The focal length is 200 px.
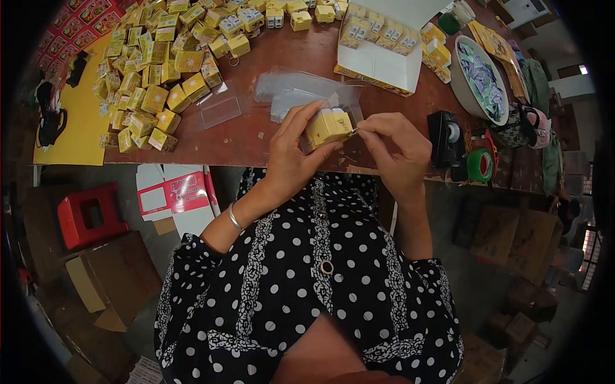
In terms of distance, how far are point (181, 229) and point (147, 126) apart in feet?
2.109

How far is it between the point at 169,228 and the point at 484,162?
4.398 ft

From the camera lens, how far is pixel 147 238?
94.7cm

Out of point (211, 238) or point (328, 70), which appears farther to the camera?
point (328, 70)

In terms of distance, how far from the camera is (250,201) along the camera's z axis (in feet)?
0.966

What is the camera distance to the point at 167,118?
1.083 feet

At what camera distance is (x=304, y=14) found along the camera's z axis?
349mm

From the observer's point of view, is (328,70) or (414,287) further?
(328,70)

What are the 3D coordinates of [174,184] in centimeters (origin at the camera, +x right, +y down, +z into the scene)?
(-59.5, -0.1, 75.6)

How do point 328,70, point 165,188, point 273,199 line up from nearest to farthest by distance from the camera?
point 273,199, point 328,70, point 165,188

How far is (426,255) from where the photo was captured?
12.48 inches

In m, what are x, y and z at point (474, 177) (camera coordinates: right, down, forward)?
(0.532, -0.025, 0.459)

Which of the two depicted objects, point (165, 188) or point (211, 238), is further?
point (165, 188)

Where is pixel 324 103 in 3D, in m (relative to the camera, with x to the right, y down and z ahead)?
(0.025, -0.113, 0.257)

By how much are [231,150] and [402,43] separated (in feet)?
1.657

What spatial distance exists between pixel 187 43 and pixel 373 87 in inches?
17.45

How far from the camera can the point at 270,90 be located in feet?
1.265

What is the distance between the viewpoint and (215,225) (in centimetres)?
32.1

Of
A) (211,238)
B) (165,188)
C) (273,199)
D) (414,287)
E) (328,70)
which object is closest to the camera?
(414,287)

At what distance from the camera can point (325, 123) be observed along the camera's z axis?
0.255 m

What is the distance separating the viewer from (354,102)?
39.8cm

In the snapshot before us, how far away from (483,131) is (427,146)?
0.479m

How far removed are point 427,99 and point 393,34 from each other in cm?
20.3
